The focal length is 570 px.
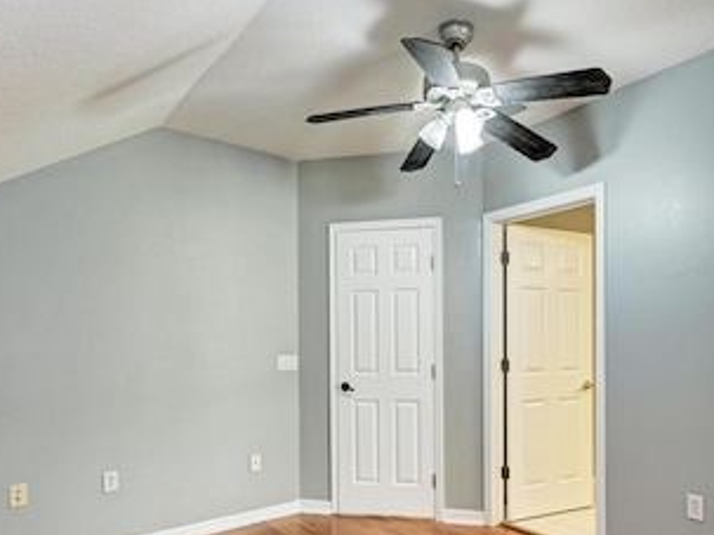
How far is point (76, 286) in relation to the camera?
3349 millimetres

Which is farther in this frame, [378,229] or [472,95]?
[378,229]

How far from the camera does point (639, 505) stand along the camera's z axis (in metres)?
2.57

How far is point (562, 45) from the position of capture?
8.21 ft

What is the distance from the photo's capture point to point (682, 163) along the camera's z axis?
2.58 m

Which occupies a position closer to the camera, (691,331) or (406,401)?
(691,331)

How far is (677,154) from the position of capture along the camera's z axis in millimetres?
2605

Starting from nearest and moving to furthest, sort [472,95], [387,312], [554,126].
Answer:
[472,95] → [554,126] → [387,312]

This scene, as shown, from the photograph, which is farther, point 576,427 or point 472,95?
point 576,427

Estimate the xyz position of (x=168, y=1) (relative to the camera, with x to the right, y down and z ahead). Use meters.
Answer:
(-0.59, -0.84, 2.06)

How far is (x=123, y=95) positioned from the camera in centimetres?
279

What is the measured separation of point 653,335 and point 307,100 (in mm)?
2138

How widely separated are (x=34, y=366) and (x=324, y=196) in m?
2.05

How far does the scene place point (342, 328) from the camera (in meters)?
3.98

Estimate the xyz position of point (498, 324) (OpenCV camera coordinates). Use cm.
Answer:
(94, 39, 358)

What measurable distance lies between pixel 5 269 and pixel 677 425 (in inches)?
137

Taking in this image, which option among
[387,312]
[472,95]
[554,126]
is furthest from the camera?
[387,312]

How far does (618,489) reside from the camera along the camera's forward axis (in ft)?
8.80

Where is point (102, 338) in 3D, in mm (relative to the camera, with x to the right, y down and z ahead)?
(-1418, 438, 3376)

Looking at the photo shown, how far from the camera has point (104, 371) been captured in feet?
11.0

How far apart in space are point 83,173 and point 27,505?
5.97 ft

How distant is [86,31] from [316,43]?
2.91 ft

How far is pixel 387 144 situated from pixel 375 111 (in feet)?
4.92
